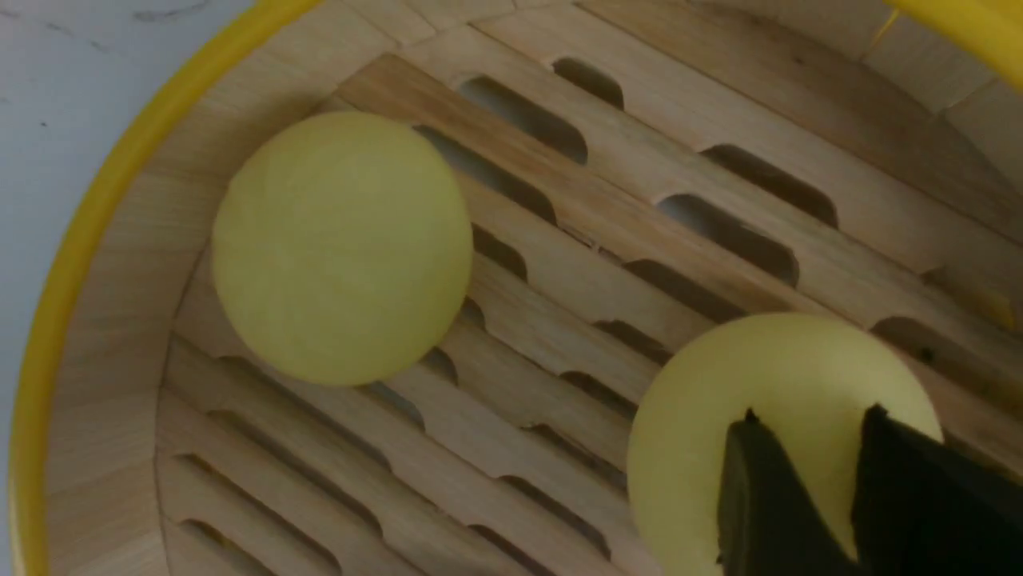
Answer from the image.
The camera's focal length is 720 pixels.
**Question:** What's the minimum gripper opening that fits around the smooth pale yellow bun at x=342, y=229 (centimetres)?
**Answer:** Close to 5.4 centimetres.

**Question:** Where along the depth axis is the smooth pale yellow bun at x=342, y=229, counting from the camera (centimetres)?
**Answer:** 13.5 centimetres.

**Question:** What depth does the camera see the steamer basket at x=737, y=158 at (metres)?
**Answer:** Looks like 0.150 metres.

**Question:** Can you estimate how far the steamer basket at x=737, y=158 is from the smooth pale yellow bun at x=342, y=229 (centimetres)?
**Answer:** 8.1 centimetres

